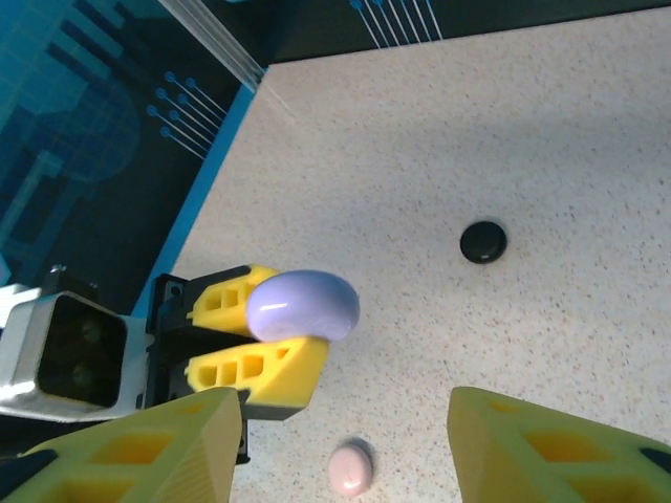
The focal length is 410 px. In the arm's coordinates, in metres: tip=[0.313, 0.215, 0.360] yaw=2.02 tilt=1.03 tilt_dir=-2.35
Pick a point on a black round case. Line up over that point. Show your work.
Black round case: at (482, 241)
Going straight down, the gripper lands at: (539, 450)
Gap right in the image ≈ -0.010 m
Gap up in the image ≈ 0.203 m
Image right, in the arm's axes = (cos(yaw), sin(yaw)) = (cos(2.02), sin(2.02)) = (-0.434, 0.901)
Image up, in the arm's axes = (-sin(yaw), cos(yaw)) = (-0.901, -0.434)
Move = gap right × image right + gap up × image up = -0.010 × (-0.434, 0.901) + 0.203 × (-0.901, -0.434) = (-0.179, -0.097) m
Goal = tip + move = (0.313, 0.215) + (-0.179, -0.097) = (0.134, 0.118) m
Length of the move = √((-0.179)² + (-0.097)²) = 0.204 m
Lined up to begin with (within 0.02 m)? 0.204 ≥ 0.02, so no
